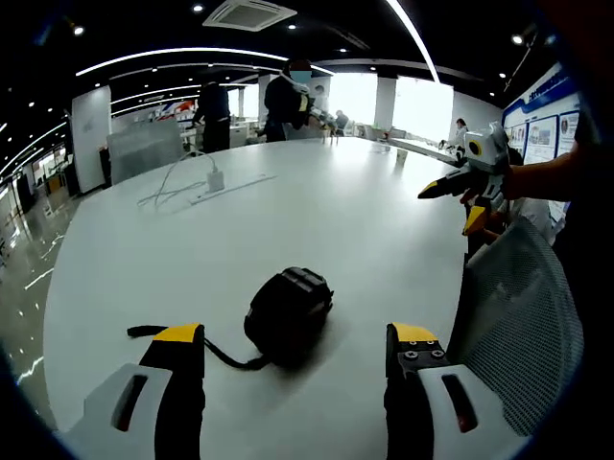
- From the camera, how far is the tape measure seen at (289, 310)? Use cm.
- 14.5 cm.
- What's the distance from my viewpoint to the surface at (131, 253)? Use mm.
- 283 mm.
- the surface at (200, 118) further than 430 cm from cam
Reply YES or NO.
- NO.
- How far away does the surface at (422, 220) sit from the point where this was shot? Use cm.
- 44.4 cm.
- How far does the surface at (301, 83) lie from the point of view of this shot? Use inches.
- 52.5 in.
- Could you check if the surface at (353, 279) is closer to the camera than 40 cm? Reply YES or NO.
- YES.
